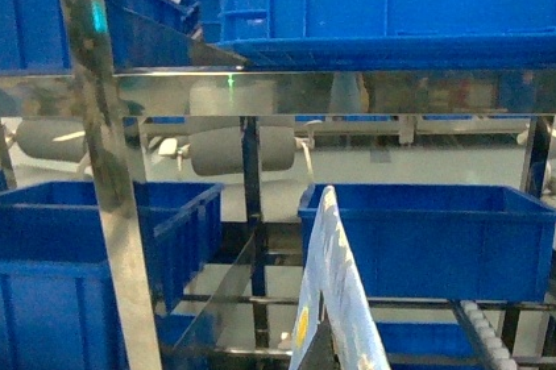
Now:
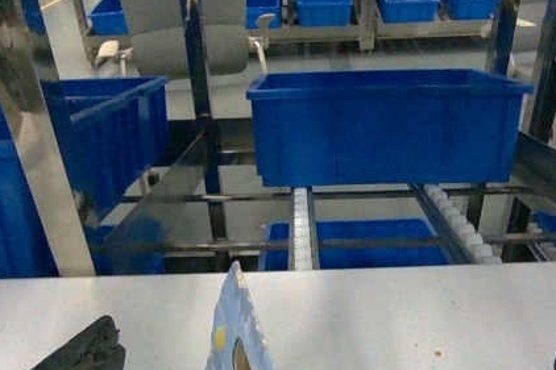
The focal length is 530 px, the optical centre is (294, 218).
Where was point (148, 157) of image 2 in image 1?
[202, 255]
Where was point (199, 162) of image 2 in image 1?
[248, 262]
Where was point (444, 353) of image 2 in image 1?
out of view
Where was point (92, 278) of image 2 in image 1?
out of view
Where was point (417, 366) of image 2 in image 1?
out of view
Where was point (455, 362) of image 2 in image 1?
out of view
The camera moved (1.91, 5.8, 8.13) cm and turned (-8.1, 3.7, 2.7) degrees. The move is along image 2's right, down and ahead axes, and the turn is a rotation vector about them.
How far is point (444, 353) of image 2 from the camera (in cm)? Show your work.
Same point in image 1: out of view, so can't triangulate
Depth by eye ≈ 42.3 cm
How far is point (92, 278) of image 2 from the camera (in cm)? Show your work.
Same point in image 1: out of view, so can't triangulate
Depth by eye ≈ 51.8 cm
